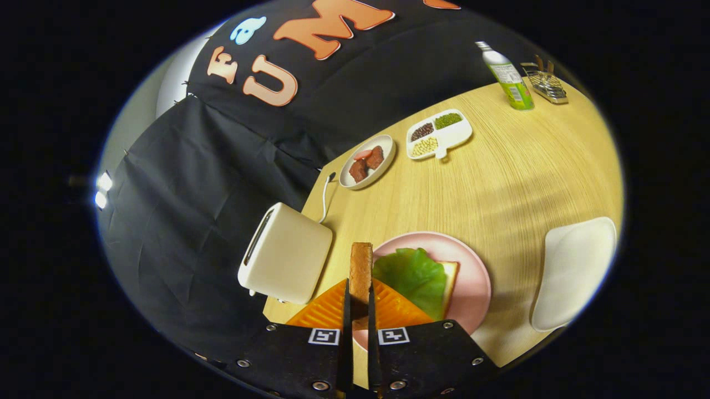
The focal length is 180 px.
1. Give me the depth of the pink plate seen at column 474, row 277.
149 millimeters
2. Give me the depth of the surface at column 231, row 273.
722 millimeters
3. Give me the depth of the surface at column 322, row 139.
908 millimeters
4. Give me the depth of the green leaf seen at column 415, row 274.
179 millimeters
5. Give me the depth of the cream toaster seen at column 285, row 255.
319 millimeters
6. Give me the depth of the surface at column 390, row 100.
558 millimeters
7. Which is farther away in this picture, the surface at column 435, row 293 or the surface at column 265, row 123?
the surface at column 265, row 123
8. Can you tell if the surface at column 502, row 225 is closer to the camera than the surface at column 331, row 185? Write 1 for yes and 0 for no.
1
